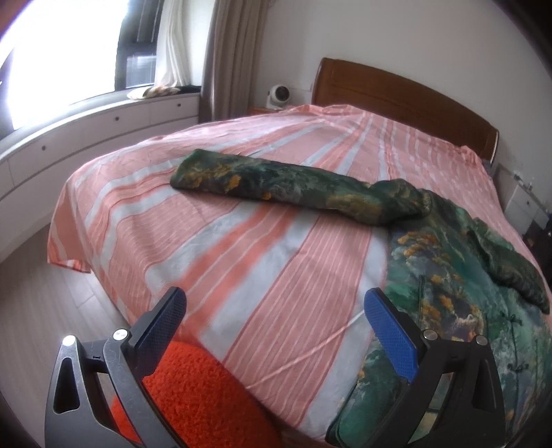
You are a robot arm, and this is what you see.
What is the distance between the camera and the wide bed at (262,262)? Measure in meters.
0.233

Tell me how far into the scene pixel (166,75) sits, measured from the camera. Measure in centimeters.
170.2

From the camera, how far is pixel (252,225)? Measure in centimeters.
27.8

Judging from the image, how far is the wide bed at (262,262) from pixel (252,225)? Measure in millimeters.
63

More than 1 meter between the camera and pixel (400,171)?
no

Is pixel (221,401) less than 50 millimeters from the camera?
no

